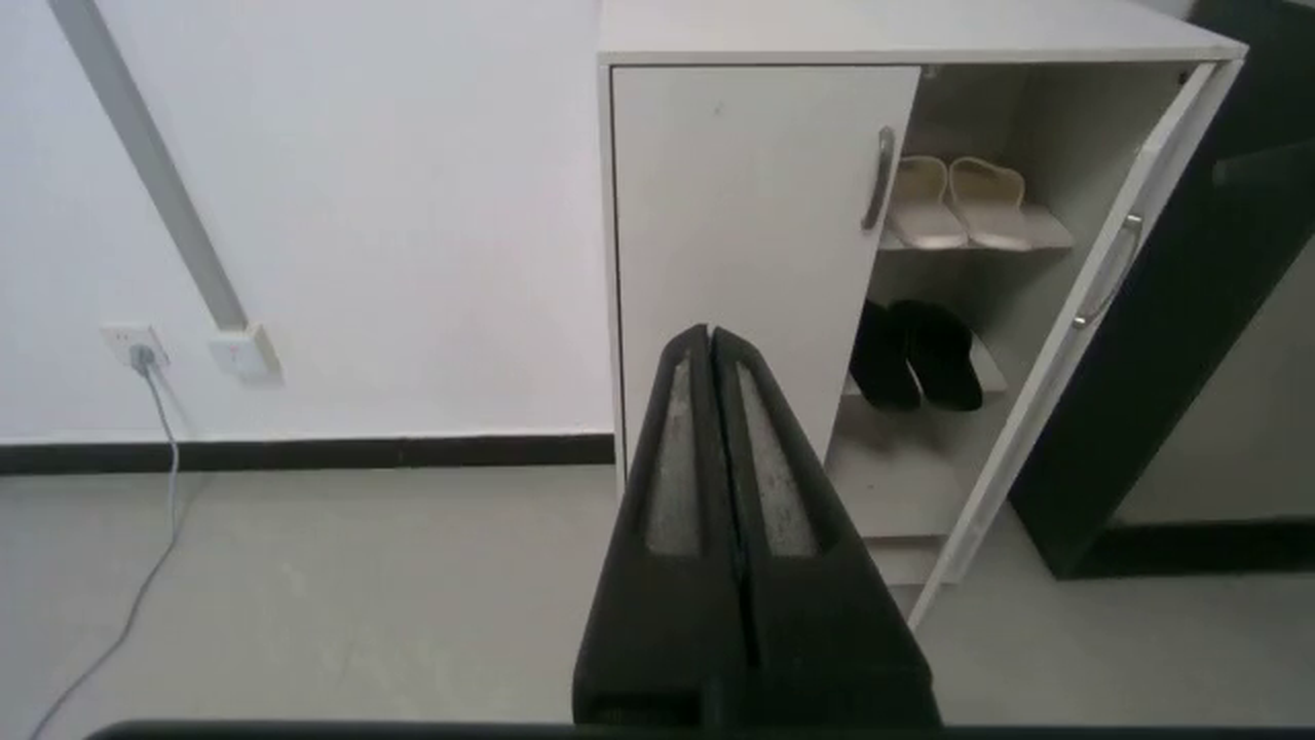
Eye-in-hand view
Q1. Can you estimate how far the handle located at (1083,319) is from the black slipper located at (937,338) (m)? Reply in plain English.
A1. The direct distance between the black slipper located at (937,338) and the handle located at (1083,319) works out to 0.169 m.

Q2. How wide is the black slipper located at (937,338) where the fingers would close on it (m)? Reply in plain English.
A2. The estimated width of the black slipper located at (937,338) is 0.071 m.

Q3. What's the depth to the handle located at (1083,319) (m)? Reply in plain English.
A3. The distance between the camera and the handle located at (1083,319) comes out to 0.586 m.

